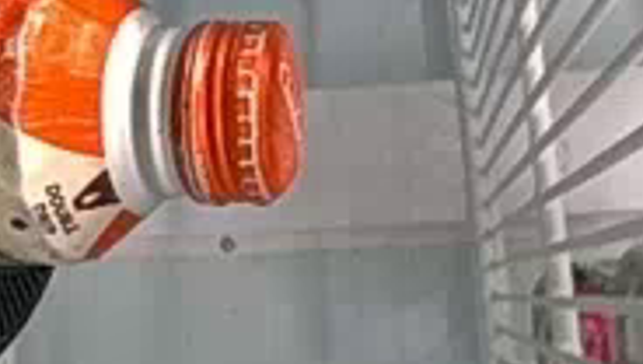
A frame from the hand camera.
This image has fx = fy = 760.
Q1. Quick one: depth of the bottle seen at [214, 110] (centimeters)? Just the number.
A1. 13

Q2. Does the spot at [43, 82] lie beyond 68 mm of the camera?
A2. yes

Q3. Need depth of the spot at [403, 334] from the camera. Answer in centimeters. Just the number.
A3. 45

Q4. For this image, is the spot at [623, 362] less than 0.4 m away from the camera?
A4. yes

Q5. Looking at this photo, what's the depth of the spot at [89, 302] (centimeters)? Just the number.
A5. 47

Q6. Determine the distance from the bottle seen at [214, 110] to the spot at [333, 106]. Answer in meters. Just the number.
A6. 0.33

